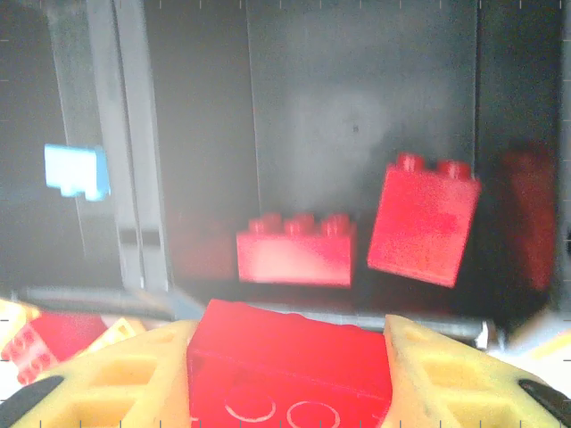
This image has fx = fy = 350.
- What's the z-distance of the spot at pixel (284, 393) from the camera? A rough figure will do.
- Roughly 8 cm
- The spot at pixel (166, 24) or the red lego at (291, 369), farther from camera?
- The spot at pixel (166, 24)
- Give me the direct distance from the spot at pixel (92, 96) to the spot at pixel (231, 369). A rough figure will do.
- Roughly 19 cm
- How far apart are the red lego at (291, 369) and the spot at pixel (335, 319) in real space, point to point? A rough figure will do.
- Roughly 6 cm
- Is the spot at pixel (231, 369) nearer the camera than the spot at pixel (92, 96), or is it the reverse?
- The spot at pixel (231, 369)
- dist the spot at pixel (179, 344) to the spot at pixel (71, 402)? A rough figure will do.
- Roughly 2 cm
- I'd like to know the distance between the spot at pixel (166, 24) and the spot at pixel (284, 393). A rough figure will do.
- Roughly 11 cm
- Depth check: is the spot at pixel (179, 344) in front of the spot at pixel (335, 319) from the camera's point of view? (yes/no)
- Yes
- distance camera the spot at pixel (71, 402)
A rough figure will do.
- Roughly 6 cm
